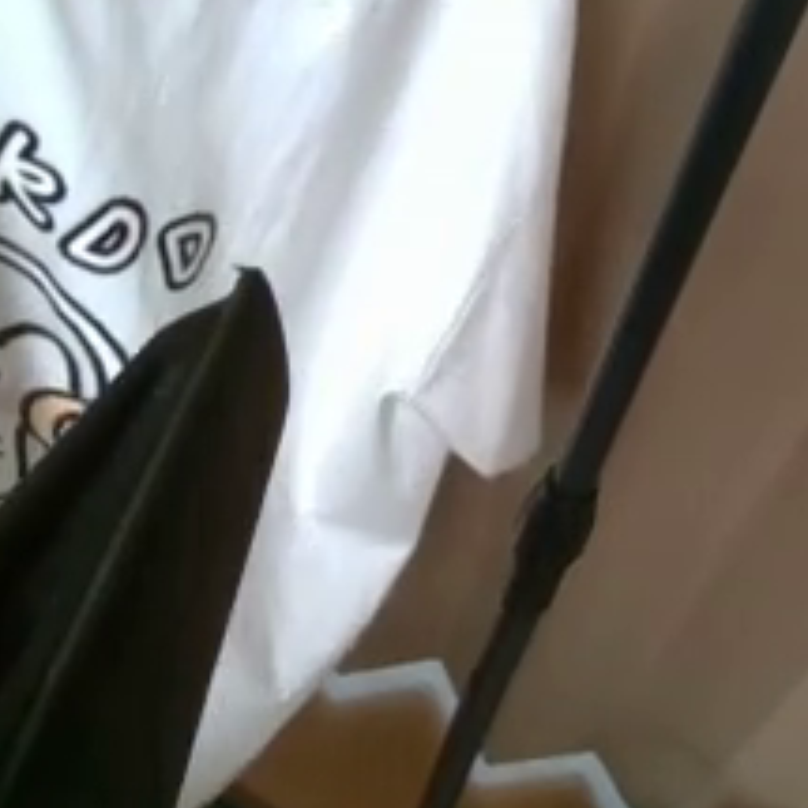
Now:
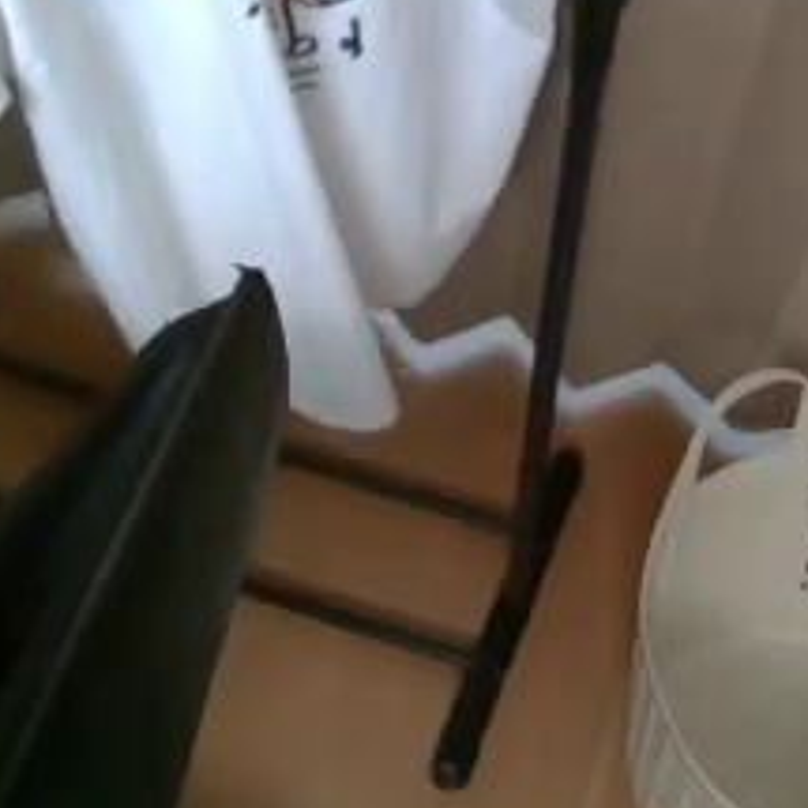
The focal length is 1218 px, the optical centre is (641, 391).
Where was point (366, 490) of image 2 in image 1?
out of view
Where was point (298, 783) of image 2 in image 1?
out of view
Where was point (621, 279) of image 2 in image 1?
[570, 667]
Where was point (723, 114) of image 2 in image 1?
[712, 556]
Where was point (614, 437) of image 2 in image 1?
out of view
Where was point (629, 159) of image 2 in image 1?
[604, 563]
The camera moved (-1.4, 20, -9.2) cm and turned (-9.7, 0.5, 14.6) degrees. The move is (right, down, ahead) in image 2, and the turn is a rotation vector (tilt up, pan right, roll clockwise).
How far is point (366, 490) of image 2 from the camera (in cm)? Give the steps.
Same point in image 1: out of view, so can't triangulate
Depth ≈ 131.4 cm
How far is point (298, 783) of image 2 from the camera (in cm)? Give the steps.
Same point in image 1: out of view, so can't triangulate
Depth ≈ 112.1 cm
